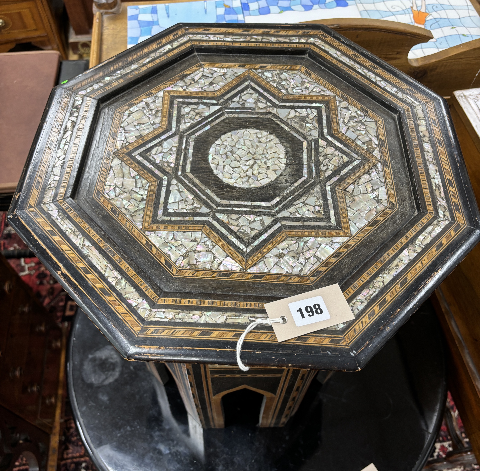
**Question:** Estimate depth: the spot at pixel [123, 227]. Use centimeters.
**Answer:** 62.2 cm

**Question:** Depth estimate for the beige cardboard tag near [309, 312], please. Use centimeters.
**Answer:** 57.4 cm

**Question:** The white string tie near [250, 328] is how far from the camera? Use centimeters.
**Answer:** 56.0 cm

